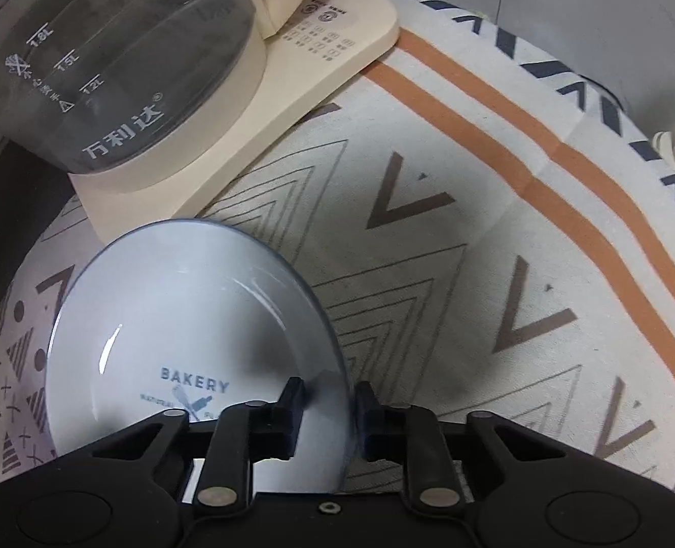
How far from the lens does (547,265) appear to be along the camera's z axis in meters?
0.157

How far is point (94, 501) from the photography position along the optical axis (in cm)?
4.4

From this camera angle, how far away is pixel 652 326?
0.142m

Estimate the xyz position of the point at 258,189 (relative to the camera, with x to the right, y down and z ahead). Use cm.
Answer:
(-4.0, -4.4, 18.9)

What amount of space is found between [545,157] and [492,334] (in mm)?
98

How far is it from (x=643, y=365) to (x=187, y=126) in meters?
0.248

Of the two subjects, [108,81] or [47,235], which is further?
[47,235]

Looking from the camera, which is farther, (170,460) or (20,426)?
(20,426)

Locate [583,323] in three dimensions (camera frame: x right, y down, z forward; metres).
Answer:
(0.115, 0.021, 0.149)

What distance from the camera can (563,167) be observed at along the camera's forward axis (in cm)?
16.6

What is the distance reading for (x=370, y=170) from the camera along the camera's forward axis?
7.22 inches

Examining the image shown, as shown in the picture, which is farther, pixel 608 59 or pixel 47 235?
pixel 608 59

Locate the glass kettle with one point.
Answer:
(114, 64)

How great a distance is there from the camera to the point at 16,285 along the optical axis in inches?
8.26

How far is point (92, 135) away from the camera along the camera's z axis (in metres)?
0.124

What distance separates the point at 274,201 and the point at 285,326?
0.235 ft

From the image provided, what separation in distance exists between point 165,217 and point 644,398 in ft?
0.853

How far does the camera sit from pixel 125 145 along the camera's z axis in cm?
13.9
